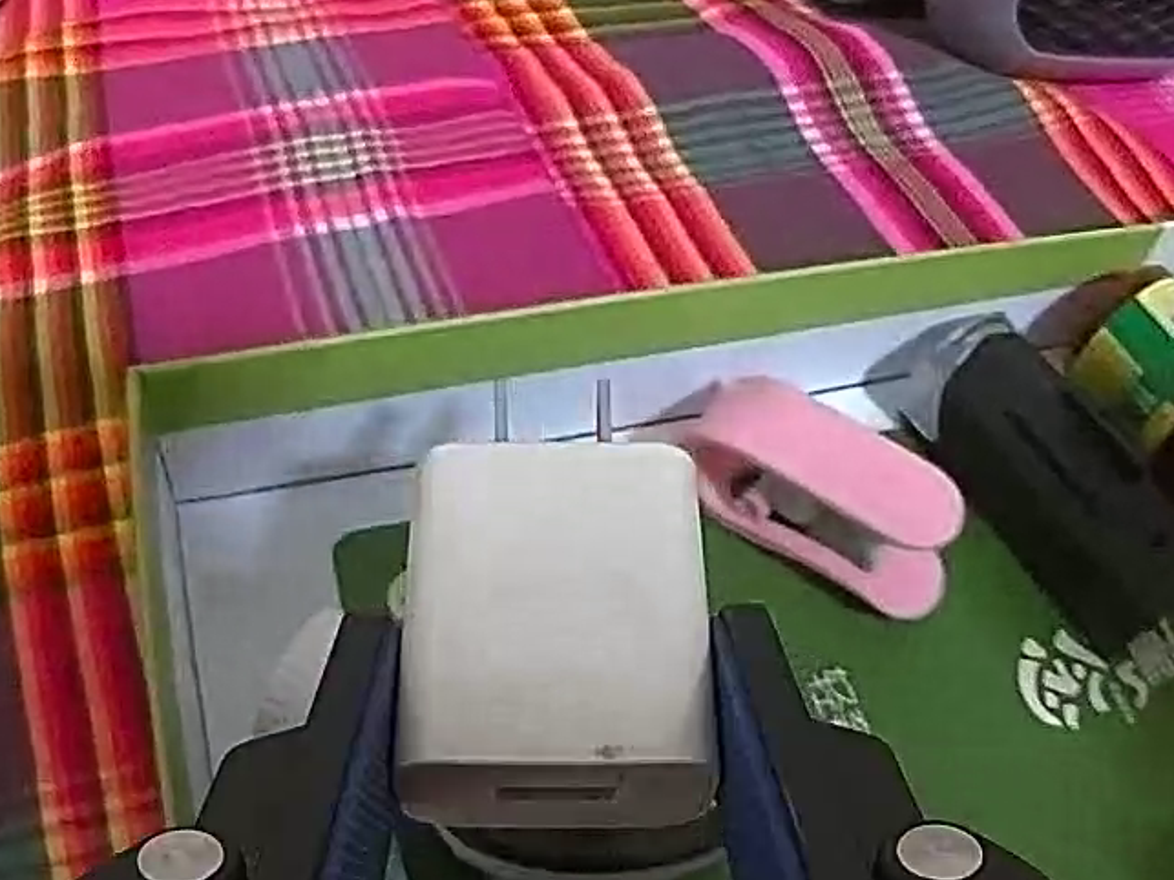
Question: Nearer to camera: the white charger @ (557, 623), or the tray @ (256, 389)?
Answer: Closer: the white charger

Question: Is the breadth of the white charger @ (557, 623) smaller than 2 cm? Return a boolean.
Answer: false

